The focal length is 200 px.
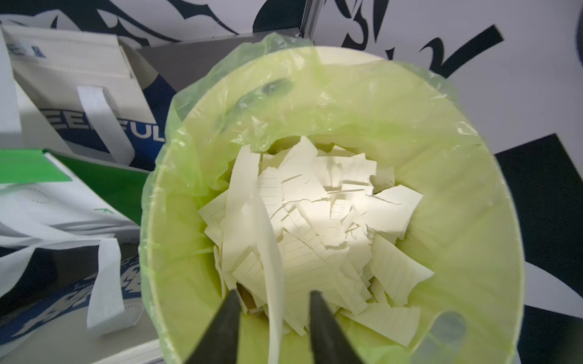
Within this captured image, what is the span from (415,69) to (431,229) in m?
0.152

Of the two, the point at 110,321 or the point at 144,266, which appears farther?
the point at 110,321

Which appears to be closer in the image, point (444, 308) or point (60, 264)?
point (444, 308)

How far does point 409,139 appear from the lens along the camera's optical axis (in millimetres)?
198

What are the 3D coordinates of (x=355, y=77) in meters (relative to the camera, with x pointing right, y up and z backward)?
(0.061, 0.081, -0.167)

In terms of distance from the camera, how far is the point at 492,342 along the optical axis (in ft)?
0.477

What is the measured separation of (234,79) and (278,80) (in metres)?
0.034

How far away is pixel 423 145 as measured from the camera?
197mm

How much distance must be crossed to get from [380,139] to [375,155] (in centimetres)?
3.1

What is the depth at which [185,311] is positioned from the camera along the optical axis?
0.128 meters

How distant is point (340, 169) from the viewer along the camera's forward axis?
0.814 feet

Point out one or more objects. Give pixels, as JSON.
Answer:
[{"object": "loose receipt strip", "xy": [271, 252]}]

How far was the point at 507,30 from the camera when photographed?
0.223 m

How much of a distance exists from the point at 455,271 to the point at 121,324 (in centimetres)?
30.4

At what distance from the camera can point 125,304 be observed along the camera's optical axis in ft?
0.605

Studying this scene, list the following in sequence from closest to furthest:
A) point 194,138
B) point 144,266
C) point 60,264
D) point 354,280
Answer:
point 144,266
point 194,138
point 354,280
point 60,264

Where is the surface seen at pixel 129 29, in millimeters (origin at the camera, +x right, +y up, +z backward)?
(-339, 323, -458)

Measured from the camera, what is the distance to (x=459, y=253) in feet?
0.624
